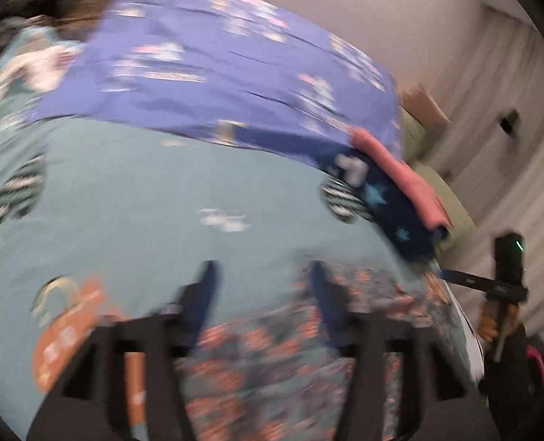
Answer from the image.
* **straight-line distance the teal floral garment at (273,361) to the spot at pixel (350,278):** 6.0 inches.
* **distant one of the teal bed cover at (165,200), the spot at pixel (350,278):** The spot at pixel (350,278).
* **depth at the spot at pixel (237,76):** 22.8 inches.
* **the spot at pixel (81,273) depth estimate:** 6.1 inches.
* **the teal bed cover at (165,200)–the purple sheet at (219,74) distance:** 20.9 inches.
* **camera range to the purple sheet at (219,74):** 21.7 inches.
